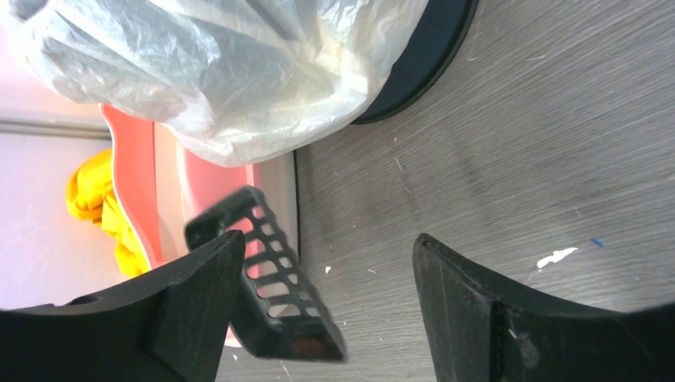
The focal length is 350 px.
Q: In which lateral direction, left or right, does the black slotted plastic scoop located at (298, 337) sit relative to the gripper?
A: Left
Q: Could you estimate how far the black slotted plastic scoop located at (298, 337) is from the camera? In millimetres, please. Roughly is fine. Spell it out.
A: Two hundred fourteen millimetres
